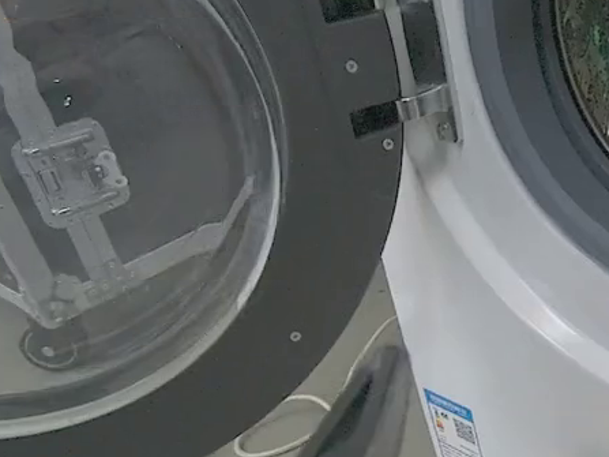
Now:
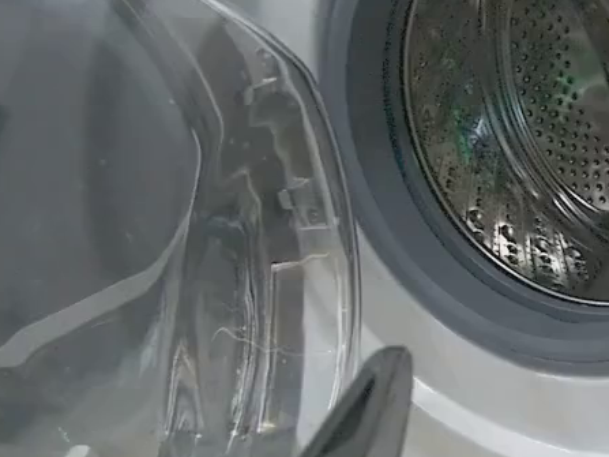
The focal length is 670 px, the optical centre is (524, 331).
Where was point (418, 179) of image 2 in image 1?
[565, 90]
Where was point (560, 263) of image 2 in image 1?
out of view
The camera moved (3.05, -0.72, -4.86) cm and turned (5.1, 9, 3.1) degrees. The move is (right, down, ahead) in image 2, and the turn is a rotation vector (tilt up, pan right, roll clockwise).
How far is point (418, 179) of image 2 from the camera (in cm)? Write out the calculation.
Same point in image 1: (565, 90)
Lens distortion: small
Without the rotation = (565, 90) rotated by (-5.1, -9, -3.1) degrees = (449, 156)
Parallax in x = 449 - 418 = 31 px
Pixels from centre = 449 - 524 = -75 px
Depth = (focal length × move right - pixels from centre × move ahead) / parallax = (670 × 3.05 - (-75) × (-4.86)) / 31 = (2043.5 - 364.5) / 31 = 1679 / 31 = 54.2 cm
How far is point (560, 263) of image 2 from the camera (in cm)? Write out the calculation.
Same point in image 1: out of view, so can't triangulate
Depth by eye ≈ 78.5 cm
